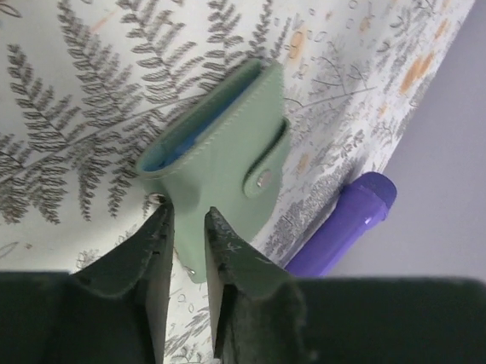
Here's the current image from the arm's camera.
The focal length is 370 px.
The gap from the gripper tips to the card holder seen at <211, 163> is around two centimetres.
